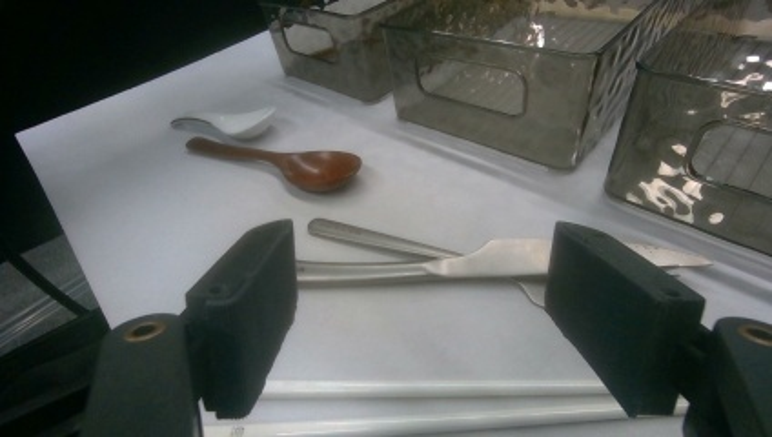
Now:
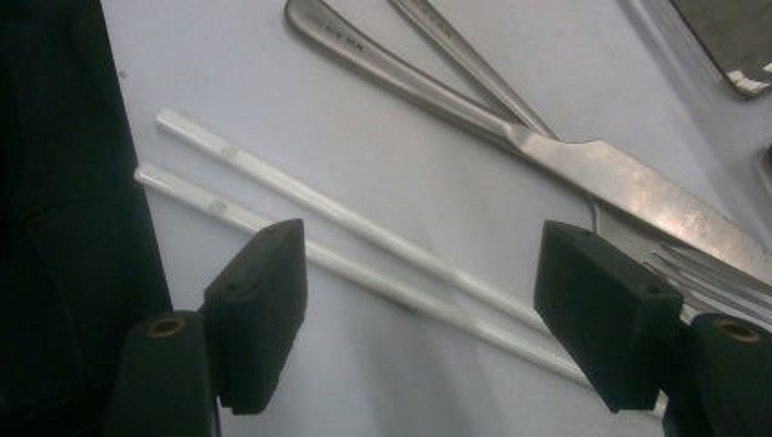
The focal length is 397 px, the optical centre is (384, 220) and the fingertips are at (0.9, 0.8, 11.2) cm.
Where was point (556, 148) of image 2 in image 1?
[465, 260]
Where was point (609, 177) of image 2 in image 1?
[511, 259]
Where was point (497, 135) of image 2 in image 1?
[421, 275]
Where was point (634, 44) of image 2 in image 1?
[482, 177]
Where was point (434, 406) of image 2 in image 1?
out of view
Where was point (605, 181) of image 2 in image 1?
[511, 262]
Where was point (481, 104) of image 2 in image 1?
[400, 261]
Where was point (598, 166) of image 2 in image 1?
[500, 256]
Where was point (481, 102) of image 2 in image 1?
[399, 260]
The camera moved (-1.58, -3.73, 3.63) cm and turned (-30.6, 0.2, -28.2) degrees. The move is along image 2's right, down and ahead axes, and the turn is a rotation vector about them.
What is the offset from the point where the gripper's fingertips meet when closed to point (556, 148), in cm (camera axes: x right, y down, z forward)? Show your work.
In image 1: (465, 260)
Lens distortion: small
Without the rotation = (465, 260) rotated by (30.6, -0.2, 28.2) degrees = (493, 84)
Shift in y = 84 − 148 = -64 px
Pixels from centre = 84 − 220 = -136 px
Depth = (focal length × move down − pixels from centre × move ahead) ÷ shift = (397 × (-3.73) − (-136) × 3.63) ÷ (-64) = (-1480.81 − (-493.68)) ÷ (-64) = -987.13 ÷ (-64) = 15.4 cm
Right of the camera = (x − centre x) × depth ÷ focal length = (556 − 384) × 15.4 ÷ 397 = 6.7 cm
Down from the camera = (y − centre y) × depth ÷ focal length = (148 − 220) × 15.4 ÷ 397 = -2.8 cm
From the fingertips = (right, down, depth) − fingertips = (6.7, -2.8, 15.4) − (0.9, 0.8, 11.2) = (5.8, -3.6, 4.2) cm
Between the fingers? no
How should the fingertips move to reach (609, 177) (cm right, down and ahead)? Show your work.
In image 1: (511, 259)
Lens distortion: small
Without the rotation = (511, 259) rotated by (30.6, -0.2, 28.2) degrees = (534, 107)
Shift in x = 534 − 609 = -75 px
Pixels from centre = 534 − 384 = 150 px
Depth = (focal length × move right − pixels from centre × move ahead) ÷ shift = (397 × (-1.58) − 150 × 3.63) ÷ (-75) = (-627.26 − 544.5) ÷ (-75) = -1171.76 ÷ (-75) = 15.6 cm
Right of the camera = (x − centre x) × depth ÷ focal length = (609 − 384) × 15.6 ÷ 397 = 8.8 cm
Down from the camera = (y − centre y) × depth ÷ focal length = (177 − 220) × 15.6 ÷ 397 = -1.7 cm
From the fingertips = (right, down, depth) − fingertips = (8.8, -1.7, 15.6) − (0.9, 0.8, 11.2) = (7.9, -2.5, 4.4) cm
Between the fingers? no
